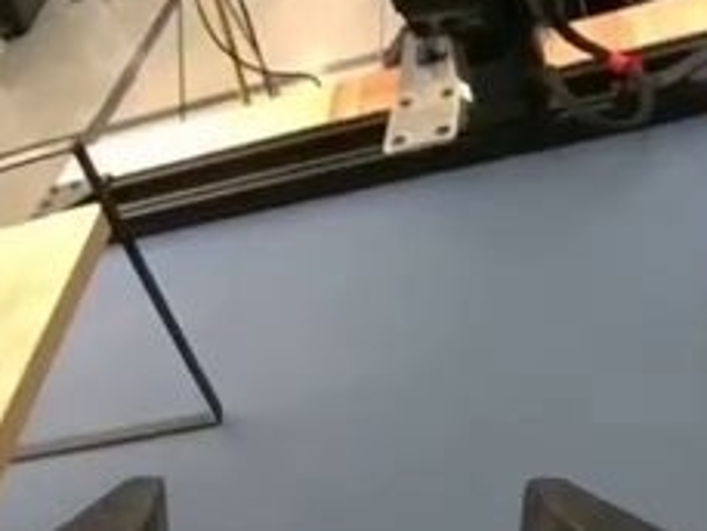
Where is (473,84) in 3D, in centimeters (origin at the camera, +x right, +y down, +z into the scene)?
(7.6, -11.6, 67.2)

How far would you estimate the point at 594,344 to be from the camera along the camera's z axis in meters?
0.50

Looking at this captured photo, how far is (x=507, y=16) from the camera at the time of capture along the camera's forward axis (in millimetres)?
629

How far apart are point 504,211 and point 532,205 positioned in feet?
0.05

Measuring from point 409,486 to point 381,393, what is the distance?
6.8 cm

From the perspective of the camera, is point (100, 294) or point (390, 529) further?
point (100, 294)

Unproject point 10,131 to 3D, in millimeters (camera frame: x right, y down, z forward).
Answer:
(-1191, -464, 3411)

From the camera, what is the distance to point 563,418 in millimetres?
469

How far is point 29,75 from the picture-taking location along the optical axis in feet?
12.59

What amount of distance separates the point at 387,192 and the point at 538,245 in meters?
0.13

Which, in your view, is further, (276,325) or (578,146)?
(578,146)

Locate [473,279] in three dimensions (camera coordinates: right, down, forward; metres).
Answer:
(0.066, 0.009, 0.576)

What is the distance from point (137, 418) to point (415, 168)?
0.26 m

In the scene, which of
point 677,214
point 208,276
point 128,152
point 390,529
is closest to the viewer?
point 390,529

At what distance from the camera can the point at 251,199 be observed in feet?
2.35

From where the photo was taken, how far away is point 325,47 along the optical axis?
302.5cm

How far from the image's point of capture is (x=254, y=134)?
31.31 inches

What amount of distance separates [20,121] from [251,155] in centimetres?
294.8

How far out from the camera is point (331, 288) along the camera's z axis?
0.61m

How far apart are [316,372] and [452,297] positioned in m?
0.09

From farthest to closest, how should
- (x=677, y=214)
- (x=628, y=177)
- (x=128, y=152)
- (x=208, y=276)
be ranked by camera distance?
(x=128, y=152) → (x=208, y=276) → (x=628, y=177) → (x=677, y=214)

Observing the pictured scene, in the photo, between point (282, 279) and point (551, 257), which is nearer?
point (551, 257)

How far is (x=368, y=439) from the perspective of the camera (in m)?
0.49
